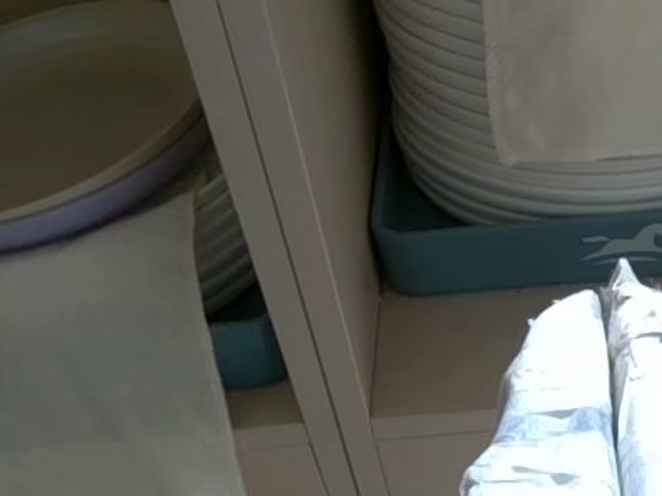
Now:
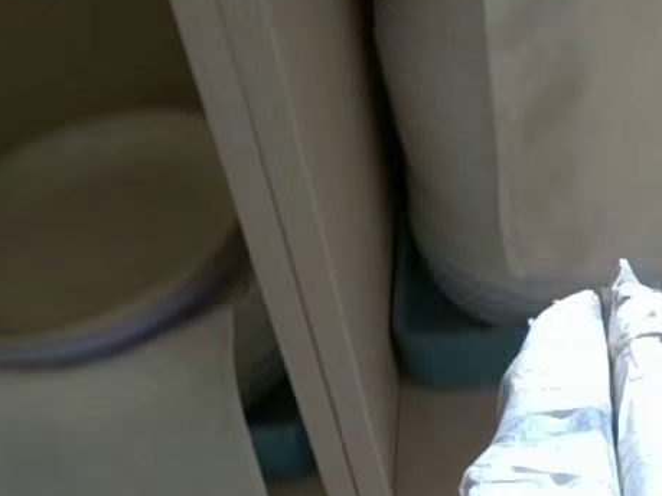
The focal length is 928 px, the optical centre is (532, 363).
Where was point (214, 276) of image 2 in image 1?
[174, 160]
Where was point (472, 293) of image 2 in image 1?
[458, 189]
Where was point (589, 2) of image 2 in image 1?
out of view
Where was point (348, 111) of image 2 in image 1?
out of view
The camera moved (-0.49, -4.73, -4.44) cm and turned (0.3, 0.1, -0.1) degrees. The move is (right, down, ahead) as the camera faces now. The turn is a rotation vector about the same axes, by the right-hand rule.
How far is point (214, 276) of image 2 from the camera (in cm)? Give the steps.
Match in image 1: (174, 160)
Lens distortion: small
Without the rotation = (174, 160) rotated by (-0.3, -0.1, 0.1) degrees = (173, 164)
Shift in y = 164 - 276 = -112 px
Pixels from centre = 164 - 363 = -199 px
Depth = (focal length × move down - pixels from centre × move ahead) / shift = (928 × (-4.73) - (-199) × (-4.44)) / (-112) = (-4389.44 - 883.56) / (-112) = -5273 / (-112) = 47.1 cm
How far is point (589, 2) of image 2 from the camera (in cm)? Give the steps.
Match in image 1: out of view, so can't triangulate
Depth by eye ≈ 39.4 cm
